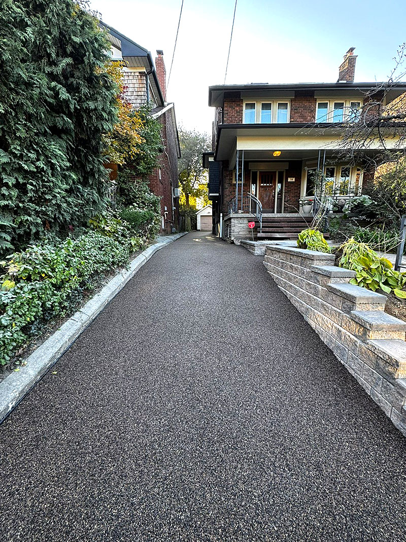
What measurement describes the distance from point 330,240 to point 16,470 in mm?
8556

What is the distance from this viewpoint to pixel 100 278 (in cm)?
376

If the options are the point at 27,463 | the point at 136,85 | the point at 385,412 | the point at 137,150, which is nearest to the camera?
the point at 27,463

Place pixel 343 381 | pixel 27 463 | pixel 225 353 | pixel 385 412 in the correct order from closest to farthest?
1. pixel 27 463
2. pixel 385 412
3. pixel 343 381
4. pixel 225 353

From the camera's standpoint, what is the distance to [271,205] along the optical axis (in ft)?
41.5

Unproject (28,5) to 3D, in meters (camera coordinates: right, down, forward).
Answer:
(-2.20, -3.34, 3.05)

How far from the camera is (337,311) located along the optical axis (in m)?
2.44

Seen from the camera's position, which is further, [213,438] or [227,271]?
[227,271]

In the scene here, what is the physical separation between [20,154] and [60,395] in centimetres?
274

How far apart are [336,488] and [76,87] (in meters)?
5.16

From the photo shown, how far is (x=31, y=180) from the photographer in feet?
9.71

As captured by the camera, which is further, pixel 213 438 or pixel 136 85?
pixel 136 85

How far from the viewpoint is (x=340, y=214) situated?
913 cm

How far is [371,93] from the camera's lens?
4406 millimetres

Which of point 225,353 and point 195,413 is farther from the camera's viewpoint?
point 225,353

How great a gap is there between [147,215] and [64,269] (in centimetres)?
420

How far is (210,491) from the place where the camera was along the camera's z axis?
1323 mm

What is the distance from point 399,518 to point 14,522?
1.90 meters

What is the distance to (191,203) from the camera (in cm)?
3719

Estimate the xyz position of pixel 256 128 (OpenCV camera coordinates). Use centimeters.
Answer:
(205, -549, 934)

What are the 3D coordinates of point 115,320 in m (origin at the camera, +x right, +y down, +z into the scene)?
(-1.13, 0.63, 3.12)

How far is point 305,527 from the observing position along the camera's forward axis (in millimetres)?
1175

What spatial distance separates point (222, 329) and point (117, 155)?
18.7 feet
